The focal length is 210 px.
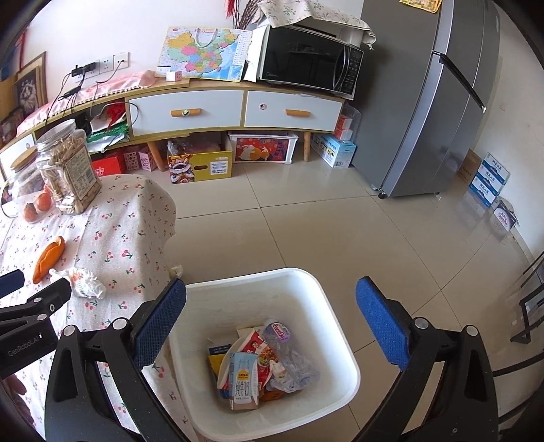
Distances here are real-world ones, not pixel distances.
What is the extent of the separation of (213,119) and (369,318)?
0.870 meters

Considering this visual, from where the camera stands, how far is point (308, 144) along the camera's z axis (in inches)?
41.11

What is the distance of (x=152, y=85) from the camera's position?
1.995 ft

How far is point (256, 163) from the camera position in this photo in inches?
40.35

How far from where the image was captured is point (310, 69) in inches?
26.72

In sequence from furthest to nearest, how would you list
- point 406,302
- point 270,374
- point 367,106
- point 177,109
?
point 367,106, point 177,109, point 406,302, point 270,374

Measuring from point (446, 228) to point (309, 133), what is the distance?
3.210ft

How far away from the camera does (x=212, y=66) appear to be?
2.362 ft

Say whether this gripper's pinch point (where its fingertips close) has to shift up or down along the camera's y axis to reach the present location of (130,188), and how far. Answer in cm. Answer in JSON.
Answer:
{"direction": "up", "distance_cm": 9.6}

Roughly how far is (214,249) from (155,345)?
0.582 meters

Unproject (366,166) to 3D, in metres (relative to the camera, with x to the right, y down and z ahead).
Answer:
(0.516, -0.305, 1.046)

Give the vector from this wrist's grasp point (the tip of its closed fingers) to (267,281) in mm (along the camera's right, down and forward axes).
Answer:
(-9, 53, 178)

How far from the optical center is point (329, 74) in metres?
0.714

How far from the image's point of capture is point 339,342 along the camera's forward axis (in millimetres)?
242

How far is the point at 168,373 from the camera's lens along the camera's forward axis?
15.4cm

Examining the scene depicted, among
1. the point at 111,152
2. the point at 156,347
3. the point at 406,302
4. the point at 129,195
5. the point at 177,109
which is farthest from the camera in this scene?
the point at 111,152

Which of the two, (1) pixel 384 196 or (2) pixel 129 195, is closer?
(2) pixel 129 195

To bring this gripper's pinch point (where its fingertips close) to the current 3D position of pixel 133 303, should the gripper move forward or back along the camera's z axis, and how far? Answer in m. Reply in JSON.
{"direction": "forward", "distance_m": 0.058}

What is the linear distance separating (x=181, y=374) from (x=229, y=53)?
3.526 ft

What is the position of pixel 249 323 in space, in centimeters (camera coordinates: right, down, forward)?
(-5.0, 22.0, 41.5)

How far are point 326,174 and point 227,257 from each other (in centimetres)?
70.7

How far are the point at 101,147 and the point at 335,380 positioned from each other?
98.2 cm

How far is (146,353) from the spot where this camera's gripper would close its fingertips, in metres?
0.088

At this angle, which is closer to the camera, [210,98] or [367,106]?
[210,98]

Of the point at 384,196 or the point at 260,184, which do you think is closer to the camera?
the point at 260,184

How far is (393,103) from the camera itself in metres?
0.755

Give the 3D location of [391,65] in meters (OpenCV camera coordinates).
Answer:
(0.573, -0.753, 0.668)
